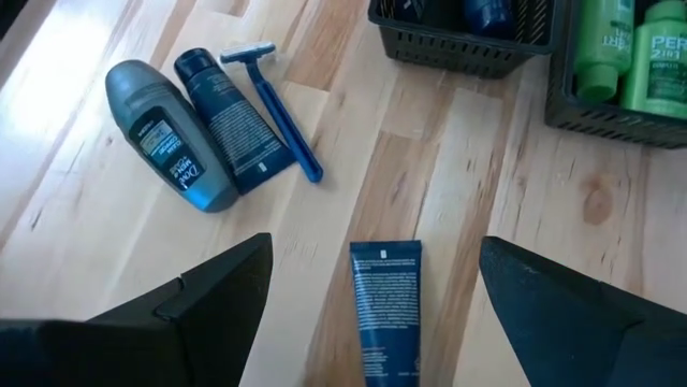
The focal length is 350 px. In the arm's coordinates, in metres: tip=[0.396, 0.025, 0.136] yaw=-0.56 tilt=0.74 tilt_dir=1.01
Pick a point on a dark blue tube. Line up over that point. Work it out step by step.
Dark blue tube: pixel (384, 261)
Where the gripper would land: (364, 295)
Offset right in the image: about 0.014 m
Offset up in the image: about 0.022 m
Image right, in the arm's axes = (cos(yaw), sin(yaw)) = (cos(-0.56), sin(-0.56)) = (0.847, -0.531)
Image up, in the arm's axes = (-sin(yaw), cos(yaw)) = (0.531, 0.847)
Move = offset right * image right + offset up * image up = 0.014 * (0.847, -0.531) + 0.022 * (0.531, 0.847) = (0.024, 0.011) m
Target = tip + move = (0.396, 0.025) + (0.024, 0.011) = (0.420, 0.036) m
Length of the move = sqrt(0.024^2 + 0.011^2) = 0.026 m
Lined up before the move (within 0.02 m)? 0.026 >= 0.02, so no
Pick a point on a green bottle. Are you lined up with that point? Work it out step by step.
Green bottle: pixel (655, 95)
Where the gripper would land: (364, 295)
Offset right in the image: about 0.187 m
Offset up in the image: about 0.118 m
Image right, in the arm's axes = (cos(yaw), sin(yaw)) = (cos(-0.56), sin(-0.56)) = (0.847, -0.531)
Image up, in the arm's axes = (-sin(yaw), cos(yaw)) = (0.531, 0.847)
Move = offset right * image right + offset up * image up = 0.187 * (0.847, -0.531) + 0.118 * (0.531, 0.847) = (0.221, 0.001) m
Target = tip + move = (0.396, 0.025) + (0.221, 0.001) = (0.617, 0.026) m
Length of the move = sqrt(0.221^2 + 0.001^2) = 0.221 m
Lined up (within 0.02 m)? 0.221 >= 0.02, so no
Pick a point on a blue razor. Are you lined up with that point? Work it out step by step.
Blue razor: pixel (244, 54)
Where the gripper would land: (364, 295)
Offset right in the image: about -0.083 m
Offset up in the image: about 0.166 m
Image right, in the arm's axes = (cos(yaw), sin(yaw)) = (cos(-0.56), sin(-0.56)) = (0.847, -0.531)
Image up, in the arm's axes = (-sin(yaw), cos(yaw)) = (0.531, 0.847)
Move = offset right * image right + offset up * image up = -0.083 * (0.847, -0.531) + 0.166 * (0.531, 0.847) = (0.018, 0.185) m
Target = tip + move = (0.396, 0.025) + (0.018, 0.185) = (0.414, 0.210) m
Length of the move = sqrt(0.018^2 + 0.185^2) = 0.186 m
Lined up (within 0.02 m)? 0.186 >= 0.02, so no
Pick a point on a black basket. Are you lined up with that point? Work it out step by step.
Black basket: pixel (435, 43)
Where the gripper would land: (364, 295)
Offset right in the image: about 0.047 m
Offset up in the image: about 0.150 m
Image right, in the arm's axes = (cos(yaw), sin(yaw)) = (cos(-0.56), sin(-0.56)) = (0.847, -0.531)
Image up, in the arm's axes = (-sin(yaw), cos(yaw)) = (0.531, 0.847)
Move = offset right * image right + offset up * image up = 0.047 * (0.847, -0.531) + 0.150 * (0.531, 0.847) = (0.119, 0.102) m
Target = tip + move = (0.396, 0.025) + (0.119, 0.102) = (0.515, 0.127) m
Length of the move = sqrt(0.119^2 + 0.102^2) = 0.157 m
Lined up (within 0.02 m)? 0.157 >= 0.02, so no
